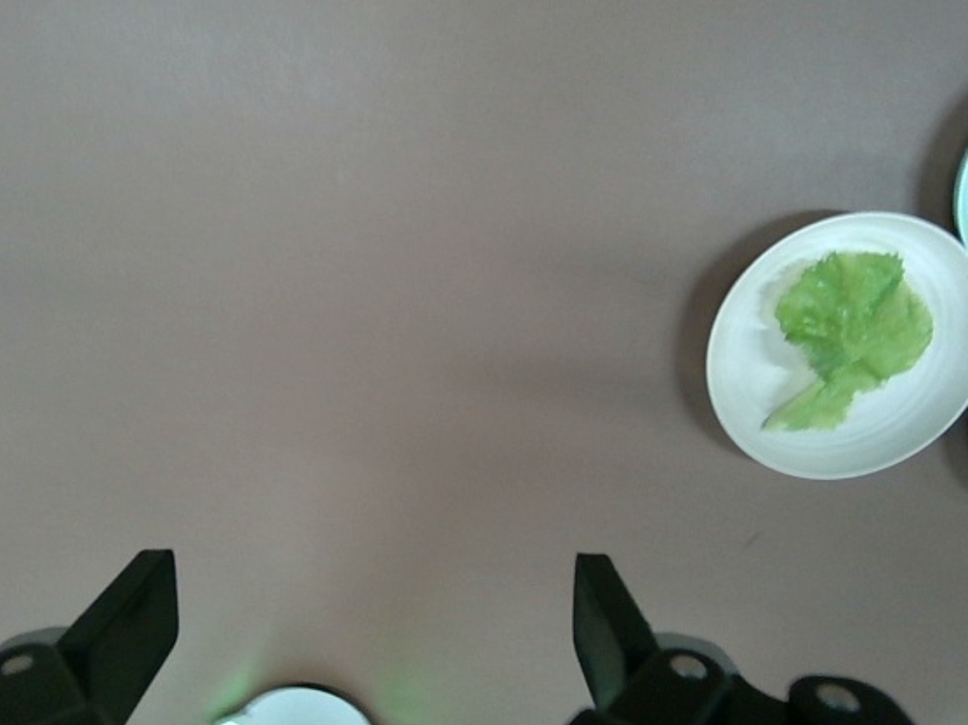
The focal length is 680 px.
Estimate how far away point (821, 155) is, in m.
0.531
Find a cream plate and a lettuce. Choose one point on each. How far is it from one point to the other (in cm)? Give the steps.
Cream plate: at (753, 371), depth ~ 57.1 cm
Lettuce: at (857, 324), depth ~ 54.2 cm
Gap across the image ~ 8.1 cm
Depth gap = 57.1 - 54.2 = 2.9 cm
Distance = sqrt(gap across the image**2 + depth gap**2) = sqrt(8.1**2 + 2.9**2) = 8.6 cm
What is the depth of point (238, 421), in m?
0.615
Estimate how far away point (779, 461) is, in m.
0.572
